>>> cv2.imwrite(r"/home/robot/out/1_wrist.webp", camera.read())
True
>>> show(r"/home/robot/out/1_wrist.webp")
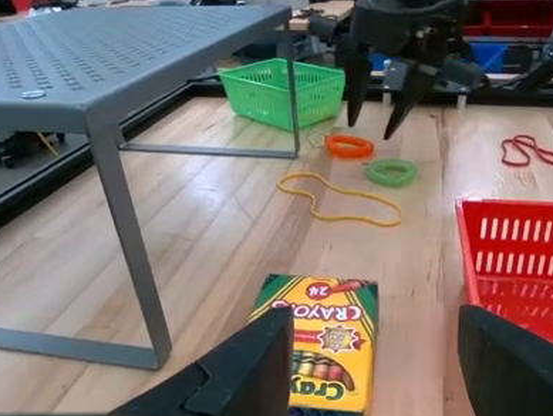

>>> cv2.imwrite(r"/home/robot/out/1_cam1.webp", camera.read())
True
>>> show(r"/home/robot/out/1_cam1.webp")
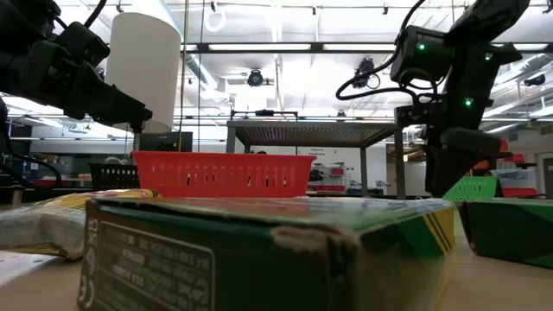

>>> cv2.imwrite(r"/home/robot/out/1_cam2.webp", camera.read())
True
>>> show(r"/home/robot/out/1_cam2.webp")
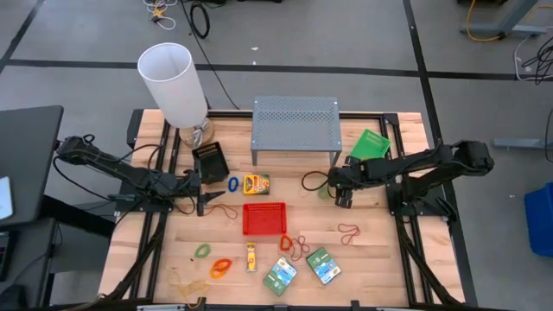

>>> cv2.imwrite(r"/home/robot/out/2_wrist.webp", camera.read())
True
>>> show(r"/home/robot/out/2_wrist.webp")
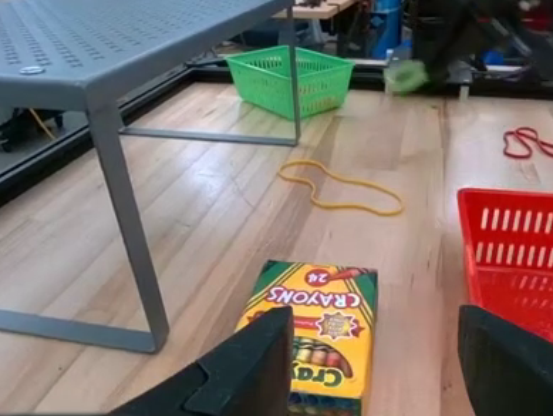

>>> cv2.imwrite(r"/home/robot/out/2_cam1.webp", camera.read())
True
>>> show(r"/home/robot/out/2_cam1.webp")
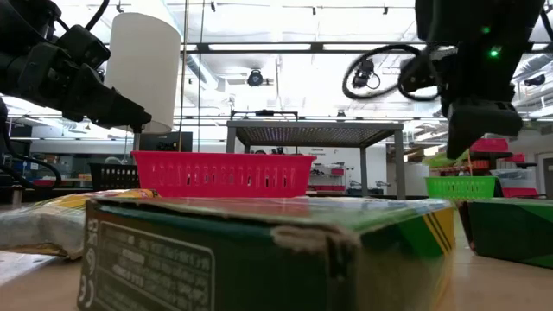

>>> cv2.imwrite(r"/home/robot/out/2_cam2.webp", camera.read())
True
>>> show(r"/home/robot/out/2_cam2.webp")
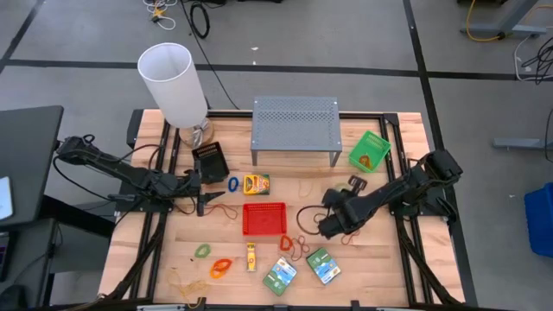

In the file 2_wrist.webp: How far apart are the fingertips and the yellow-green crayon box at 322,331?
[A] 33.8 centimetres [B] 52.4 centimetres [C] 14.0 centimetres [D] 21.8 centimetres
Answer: C
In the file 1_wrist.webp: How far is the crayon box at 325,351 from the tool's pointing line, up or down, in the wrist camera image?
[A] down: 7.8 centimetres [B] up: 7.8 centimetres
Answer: A
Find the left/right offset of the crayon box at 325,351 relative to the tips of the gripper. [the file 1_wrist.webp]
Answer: Left: 1.6 centimetres
